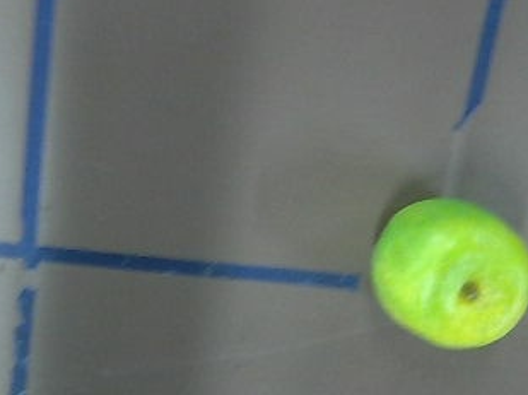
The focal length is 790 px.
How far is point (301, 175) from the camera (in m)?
0.511
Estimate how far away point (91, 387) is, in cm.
55.4
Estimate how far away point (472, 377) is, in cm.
54.7
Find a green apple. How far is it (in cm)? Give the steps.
Pixel: (453, 271)
Endpoints: (422, 335), (484, 210)
Size in pixels = sqrt((484 - 422)^2 + (335 - 210)^2) = 140 px
Real size: about 8.0 cm
Distance from the camera = focal length * real size / size in pixels = 790 * 8.0 / 140 = 45.1 cm
